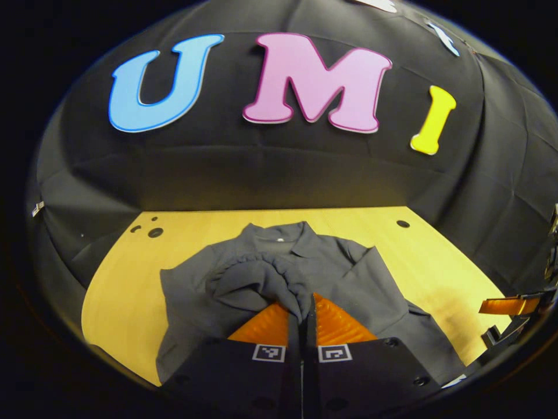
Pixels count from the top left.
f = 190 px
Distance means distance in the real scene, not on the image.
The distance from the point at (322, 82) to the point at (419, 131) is 35 centimeters.
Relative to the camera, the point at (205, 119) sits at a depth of 38 centimeters.
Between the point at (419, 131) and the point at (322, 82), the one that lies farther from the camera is the point at (419, 131).
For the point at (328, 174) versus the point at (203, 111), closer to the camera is the point at (203, 111).
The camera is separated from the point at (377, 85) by 33 centimeters.
